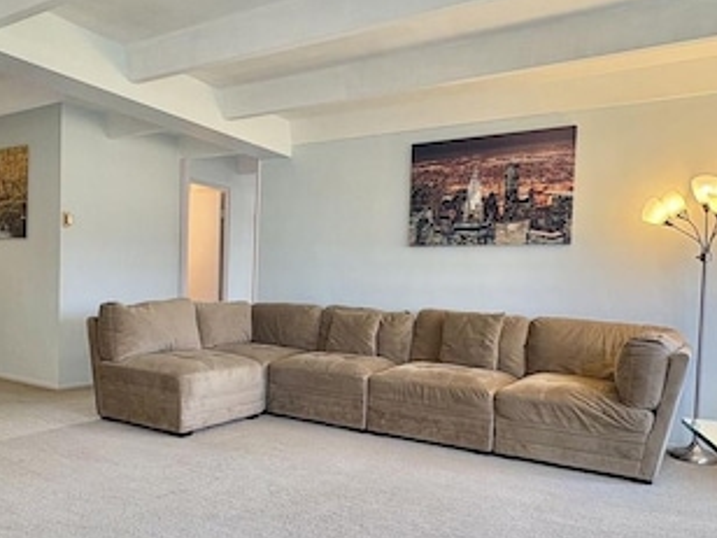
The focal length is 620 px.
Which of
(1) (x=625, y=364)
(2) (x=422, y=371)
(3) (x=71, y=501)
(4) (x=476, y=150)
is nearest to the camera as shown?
(3) (x=71, y=501)

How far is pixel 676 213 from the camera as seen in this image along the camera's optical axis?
4138 millimetres

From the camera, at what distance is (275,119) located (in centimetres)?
566

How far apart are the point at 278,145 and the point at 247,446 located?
295 centimetres

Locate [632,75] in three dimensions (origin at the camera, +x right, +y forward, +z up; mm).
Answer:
(1798, 4488, 1258)

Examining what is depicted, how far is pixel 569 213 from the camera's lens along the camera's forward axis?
4.63 meters

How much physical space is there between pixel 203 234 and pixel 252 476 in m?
5.48

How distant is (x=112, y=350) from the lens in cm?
418

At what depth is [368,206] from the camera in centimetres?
544

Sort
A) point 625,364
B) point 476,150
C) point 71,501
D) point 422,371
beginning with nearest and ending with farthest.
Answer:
1. point 71,501
2. point 625,364
3. point 422,371
4. point 476,150

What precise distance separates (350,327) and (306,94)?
180 cm

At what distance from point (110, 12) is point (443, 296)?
3.06m

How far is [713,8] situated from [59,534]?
12.9ft

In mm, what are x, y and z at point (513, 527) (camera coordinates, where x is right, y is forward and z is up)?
(654, 2649, -1120)

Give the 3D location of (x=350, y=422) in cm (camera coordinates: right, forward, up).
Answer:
(-7, 424, -108)

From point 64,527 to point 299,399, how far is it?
2230 mm

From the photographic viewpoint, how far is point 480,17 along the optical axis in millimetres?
3677

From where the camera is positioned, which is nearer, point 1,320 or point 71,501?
point 71,501

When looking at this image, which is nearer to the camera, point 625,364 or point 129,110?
point 625,364

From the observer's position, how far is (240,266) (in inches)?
262

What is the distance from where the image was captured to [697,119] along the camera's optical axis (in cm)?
433

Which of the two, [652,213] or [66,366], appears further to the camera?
[66,366]

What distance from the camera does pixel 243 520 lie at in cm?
255
